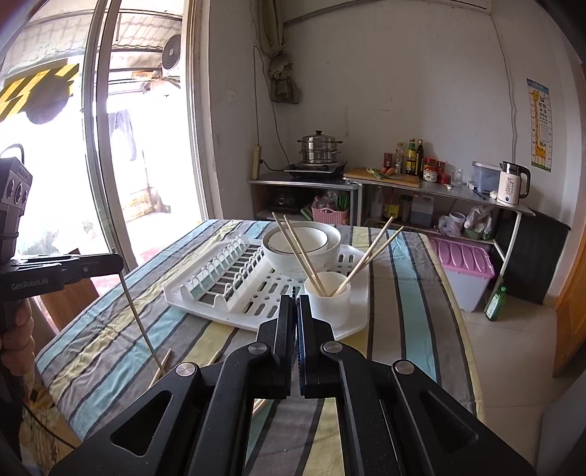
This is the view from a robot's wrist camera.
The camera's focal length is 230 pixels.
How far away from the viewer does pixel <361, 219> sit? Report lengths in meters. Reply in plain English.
The distance from the camera to pixel <361, 219> is 1.36 m.

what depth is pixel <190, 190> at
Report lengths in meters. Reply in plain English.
Pixel <190, 190> is at a depth of 1.39 m.

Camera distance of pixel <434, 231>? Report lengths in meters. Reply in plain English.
Pixel <434, 231> is at a depth of 1.33 m.

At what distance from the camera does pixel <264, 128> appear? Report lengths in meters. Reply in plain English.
Pixel <264, 128> lies at roughly 1.52 m from the camera.

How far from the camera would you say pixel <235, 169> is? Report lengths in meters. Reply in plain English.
From the viewpoint of this photo, pixel <235, 169> is 1.39 m away.

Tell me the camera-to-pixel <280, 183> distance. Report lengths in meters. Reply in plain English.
Pixel <280, 183> lies at roughly 1.41 m from the camera.

